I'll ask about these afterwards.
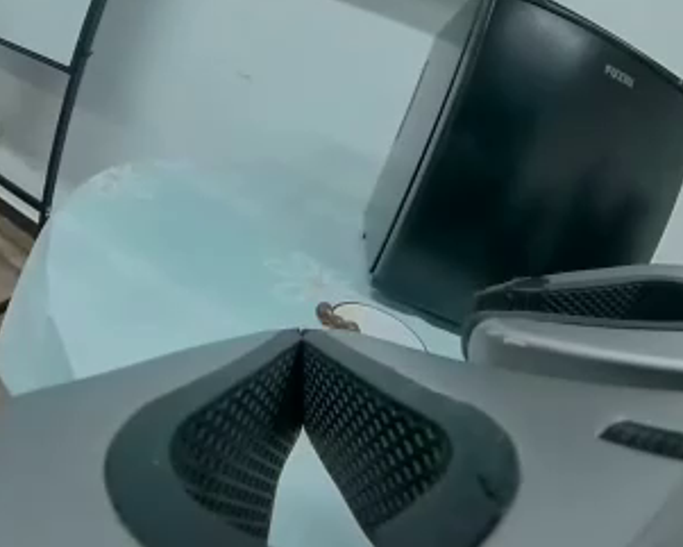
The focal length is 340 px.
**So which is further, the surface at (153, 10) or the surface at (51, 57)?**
It's the surface at (153, 10).

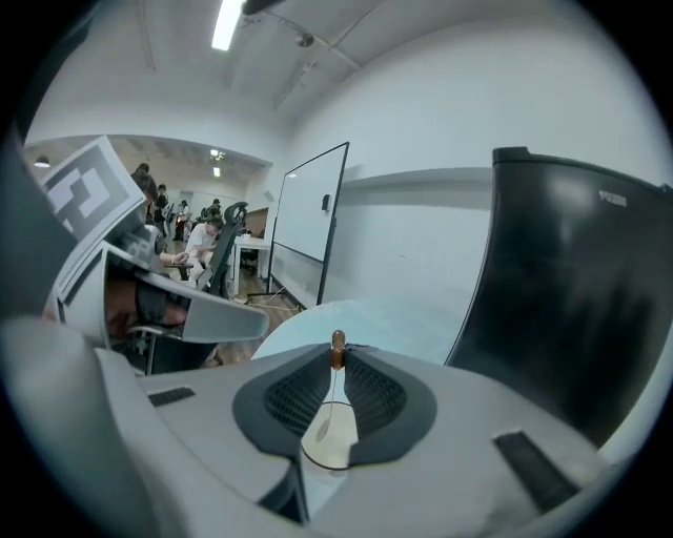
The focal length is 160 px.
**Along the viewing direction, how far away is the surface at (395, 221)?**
It's roughly 1.002 m from the lens.

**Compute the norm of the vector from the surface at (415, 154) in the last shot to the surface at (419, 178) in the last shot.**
My estimate is 0.135 m.

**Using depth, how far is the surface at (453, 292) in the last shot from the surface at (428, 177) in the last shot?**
Straight line: 0.653 m.

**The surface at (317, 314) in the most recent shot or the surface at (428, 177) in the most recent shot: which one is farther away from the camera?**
The surface at (428, 177) in the most recent shot is further.

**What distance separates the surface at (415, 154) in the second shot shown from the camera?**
Roughly 0.725 m from the viewpoint.

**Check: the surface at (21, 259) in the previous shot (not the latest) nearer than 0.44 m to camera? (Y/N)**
N

